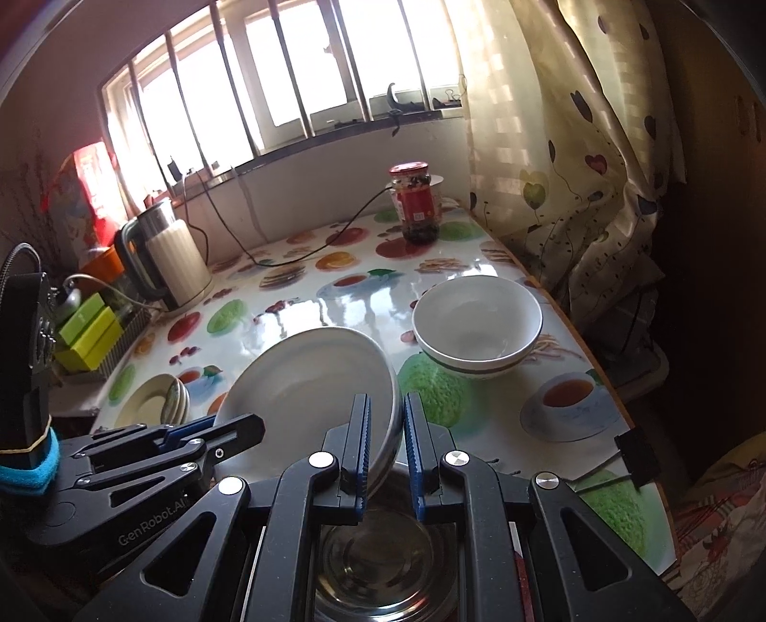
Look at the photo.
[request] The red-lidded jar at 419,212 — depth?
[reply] Approx. 45.9 cm.
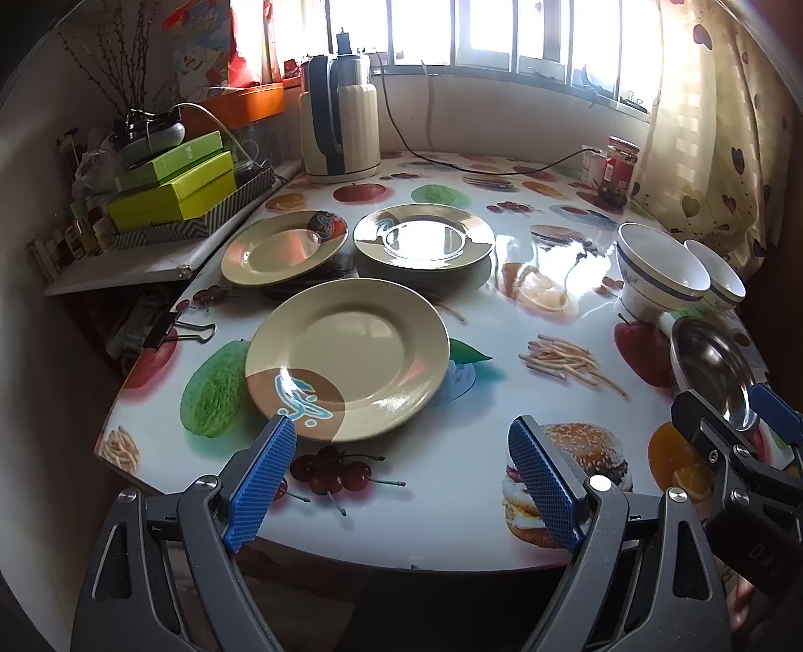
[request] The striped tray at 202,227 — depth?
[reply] Approx. 37.8 cm.
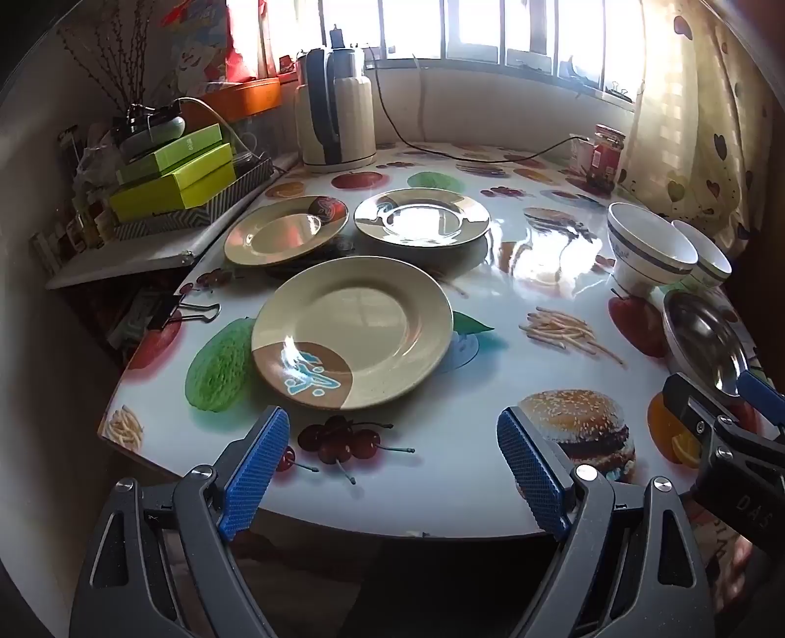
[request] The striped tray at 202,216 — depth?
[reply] Approx. 38.1 cm.
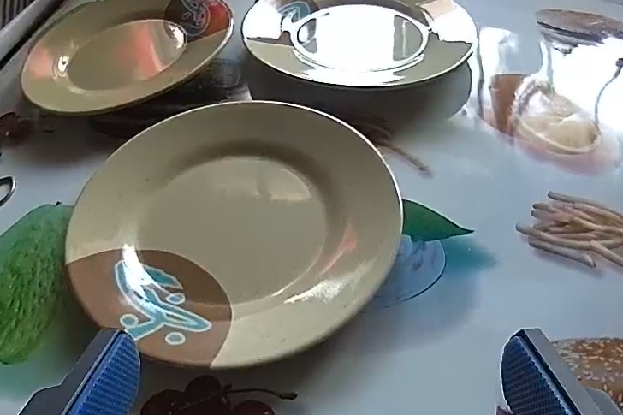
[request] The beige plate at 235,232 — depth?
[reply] Approx. 23.0 cm.
